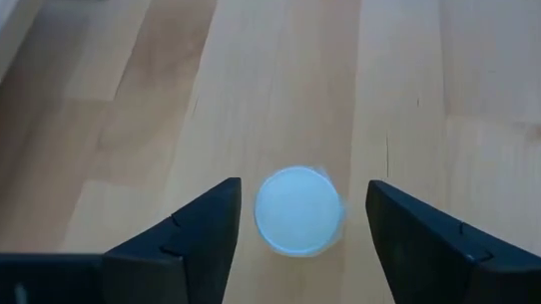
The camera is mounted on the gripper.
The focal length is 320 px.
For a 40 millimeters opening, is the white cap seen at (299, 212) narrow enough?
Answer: yep
